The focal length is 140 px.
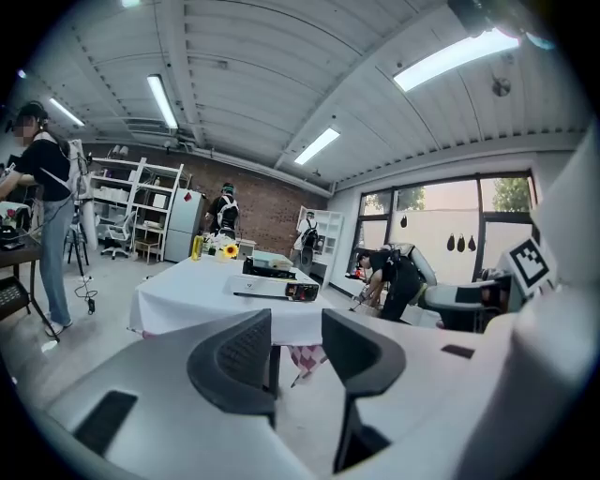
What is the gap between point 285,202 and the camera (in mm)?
3898

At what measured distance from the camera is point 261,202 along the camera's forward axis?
3.616 metres

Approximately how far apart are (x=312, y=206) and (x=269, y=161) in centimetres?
181.5

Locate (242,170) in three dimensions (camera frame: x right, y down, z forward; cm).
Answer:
(-148.3, -184.4, 335.1)

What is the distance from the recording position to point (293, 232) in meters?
4.099

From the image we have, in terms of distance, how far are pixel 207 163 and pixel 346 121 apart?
129.20 inches

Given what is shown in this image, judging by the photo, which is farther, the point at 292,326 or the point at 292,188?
the point at 292,188

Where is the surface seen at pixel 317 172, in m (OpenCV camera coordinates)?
(0.414, -1.542, 2.995)

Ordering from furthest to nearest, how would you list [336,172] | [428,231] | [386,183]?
[336,172], [386,183], [428,231]

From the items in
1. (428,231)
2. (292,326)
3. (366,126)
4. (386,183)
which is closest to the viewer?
(292,326)

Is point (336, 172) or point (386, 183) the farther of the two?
point (336, 172)

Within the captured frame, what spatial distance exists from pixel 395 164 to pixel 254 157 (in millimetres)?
3394

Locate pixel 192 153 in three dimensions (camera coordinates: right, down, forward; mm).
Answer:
(-2574, -2115, 2633)

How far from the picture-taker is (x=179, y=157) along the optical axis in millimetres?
2620

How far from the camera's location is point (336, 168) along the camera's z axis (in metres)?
3.232

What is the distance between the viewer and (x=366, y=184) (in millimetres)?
3188

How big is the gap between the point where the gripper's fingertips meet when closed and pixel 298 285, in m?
0.429

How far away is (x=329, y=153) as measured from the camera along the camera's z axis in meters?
2.704

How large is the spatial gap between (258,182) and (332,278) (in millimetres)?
3283

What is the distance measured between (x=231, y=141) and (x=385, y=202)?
12.850ft

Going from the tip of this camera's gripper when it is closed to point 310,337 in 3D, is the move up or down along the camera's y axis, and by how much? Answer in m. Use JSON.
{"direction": "down", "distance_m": 0.301}

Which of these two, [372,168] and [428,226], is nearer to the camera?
[428,226]

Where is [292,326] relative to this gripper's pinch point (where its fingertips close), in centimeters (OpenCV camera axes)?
(-3.1, 23.5, 32.0)

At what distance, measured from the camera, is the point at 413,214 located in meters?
2.378

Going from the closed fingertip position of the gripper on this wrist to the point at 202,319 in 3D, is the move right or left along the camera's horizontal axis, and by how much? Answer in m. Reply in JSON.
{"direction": "left", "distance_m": 0.291}

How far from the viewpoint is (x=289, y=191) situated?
154.18 inches

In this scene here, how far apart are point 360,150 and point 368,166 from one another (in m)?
0.584
